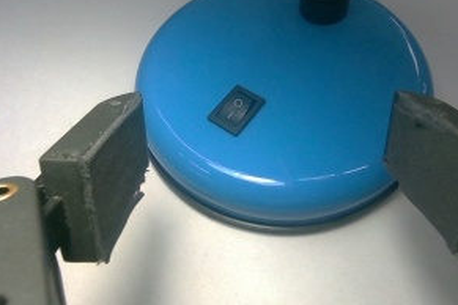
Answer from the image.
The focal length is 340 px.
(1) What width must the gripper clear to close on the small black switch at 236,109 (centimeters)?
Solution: 1.9 centimeters
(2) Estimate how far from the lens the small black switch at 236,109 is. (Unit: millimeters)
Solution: 142 millimeters
